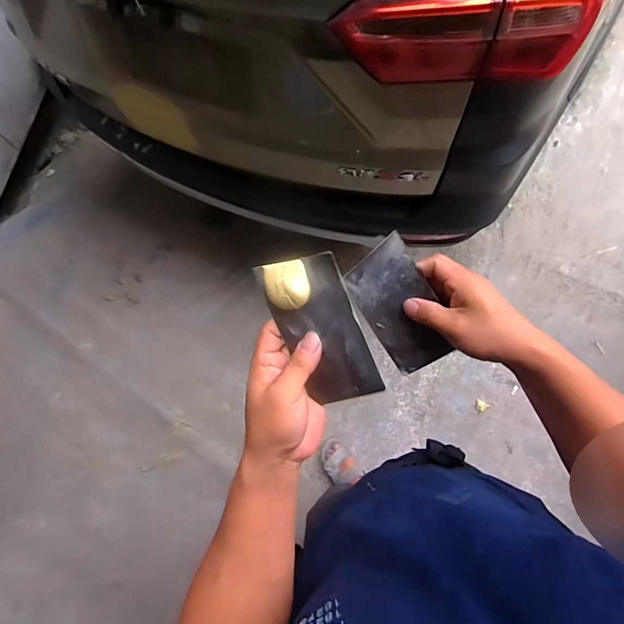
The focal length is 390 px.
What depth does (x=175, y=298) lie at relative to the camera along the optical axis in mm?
1655

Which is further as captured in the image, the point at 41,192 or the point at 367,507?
the point at 41,192

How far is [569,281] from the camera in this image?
159.7 centimetres

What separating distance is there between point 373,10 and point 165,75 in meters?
0.52

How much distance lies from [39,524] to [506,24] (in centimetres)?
186.1

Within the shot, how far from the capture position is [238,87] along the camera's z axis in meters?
0.81

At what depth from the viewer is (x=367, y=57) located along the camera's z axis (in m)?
0.62

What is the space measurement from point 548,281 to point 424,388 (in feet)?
2.25

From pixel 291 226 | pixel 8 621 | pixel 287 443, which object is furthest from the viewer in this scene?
pixel 8 621

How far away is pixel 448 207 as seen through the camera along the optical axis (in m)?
0.94

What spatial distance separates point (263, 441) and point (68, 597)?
1.56m

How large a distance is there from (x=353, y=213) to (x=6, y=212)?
6.099 ft

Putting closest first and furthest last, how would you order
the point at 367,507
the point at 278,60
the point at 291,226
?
the point at 367,507
the point at 278,60
the point at 291,226

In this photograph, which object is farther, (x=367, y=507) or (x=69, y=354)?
(x=69, y=354)

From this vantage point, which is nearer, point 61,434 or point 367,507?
point 367,507

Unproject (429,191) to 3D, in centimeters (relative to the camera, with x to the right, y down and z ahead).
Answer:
(27.1, -27.9, 90.8)

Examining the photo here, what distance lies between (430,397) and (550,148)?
1.28 meters

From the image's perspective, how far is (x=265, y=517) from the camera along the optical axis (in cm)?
33.5

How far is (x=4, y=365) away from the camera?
1.58 meters

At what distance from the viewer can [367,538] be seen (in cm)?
35.0

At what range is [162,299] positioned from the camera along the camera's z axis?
1.65 metres

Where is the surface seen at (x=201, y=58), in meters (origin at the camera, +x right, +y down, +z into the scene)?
(-0.220, -0.503, 0.781)

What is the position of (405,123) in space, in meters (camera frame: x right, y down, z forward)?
(0.180, -0.365, 0.760)
